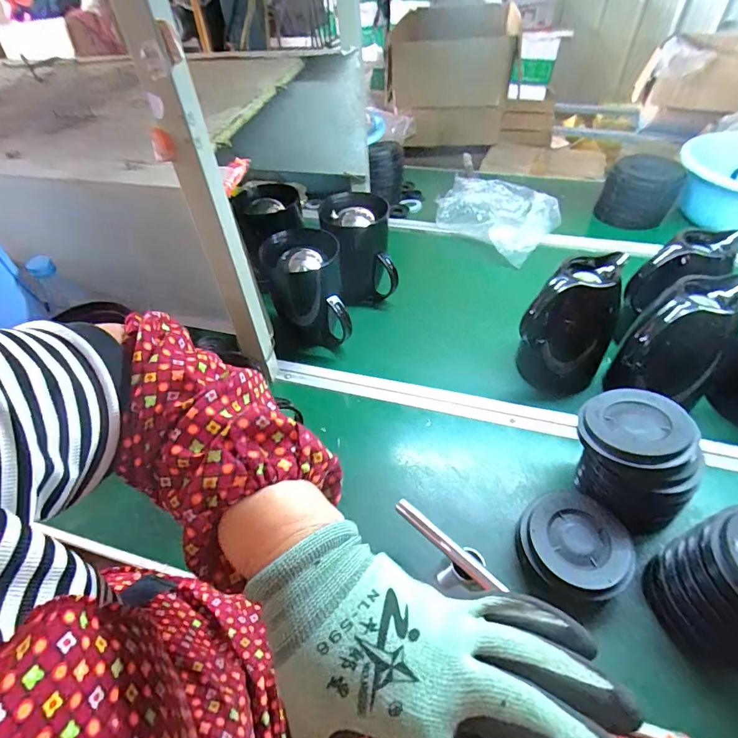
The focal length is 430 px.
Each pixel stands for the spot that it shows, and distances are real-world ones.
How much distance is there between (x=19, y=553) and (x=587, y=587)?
507mm

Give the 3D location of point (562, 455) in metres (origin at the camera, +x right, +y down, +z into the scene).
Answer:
(0.281, 0.125, 0.621)

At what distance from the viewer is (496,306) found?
38.21 inches

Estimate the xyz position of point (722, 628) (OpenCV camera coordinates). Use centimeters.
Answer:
(36.5, 26.8, 44.2)

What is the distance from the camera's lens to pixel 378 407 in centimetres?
69.6

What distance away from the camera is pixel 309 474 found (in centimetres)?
26.9

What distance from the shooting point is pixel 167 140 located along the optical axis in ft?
1.484

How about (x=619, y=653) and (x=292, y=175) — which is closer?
(x=619, y=653)

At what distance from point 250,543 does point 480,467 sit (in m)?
0.451

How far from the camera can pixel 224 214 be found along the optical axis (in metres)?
0.551

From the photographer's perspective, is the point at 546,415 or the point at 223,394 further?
the point at 546,415

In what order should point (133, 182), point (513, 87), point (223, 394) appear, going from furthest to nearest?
point (513, 87) > point (133, 182) > point (223, 394)

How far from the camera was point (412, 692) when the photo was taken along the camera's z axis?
0.172m

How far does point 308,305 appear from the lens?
0.748 m

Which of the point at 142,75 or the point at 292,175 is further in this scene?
the point at 292,175

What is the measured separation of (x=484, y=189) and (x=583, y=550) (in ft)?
2.791

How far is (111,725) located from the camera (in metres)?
0.202

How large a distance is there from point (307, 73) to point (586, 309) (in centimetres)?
70.4

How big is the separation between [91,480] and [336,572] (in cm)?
17.9

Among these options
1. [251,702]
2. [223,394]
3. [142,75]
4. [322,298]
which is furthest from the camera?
[322,298]

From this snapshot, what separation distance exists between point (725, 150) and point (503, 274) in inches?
26.62

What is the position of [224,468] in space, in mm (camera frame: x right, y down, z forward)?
(-79, 55, 235)

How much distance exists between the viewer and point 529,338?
26.52 inches
